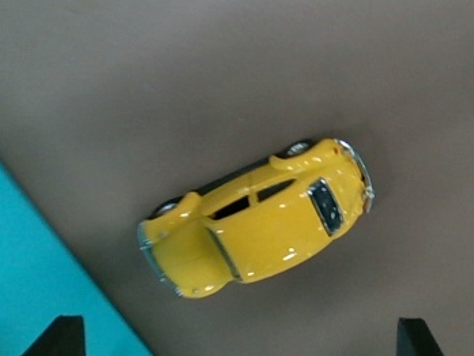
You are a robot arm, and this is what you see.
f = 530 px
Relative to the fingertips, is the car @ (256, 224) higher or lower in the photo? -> The car @ (256, 224) is higher in the photo.
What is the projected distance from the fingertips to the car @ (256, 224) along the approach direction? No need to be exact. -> 6 cm or so.
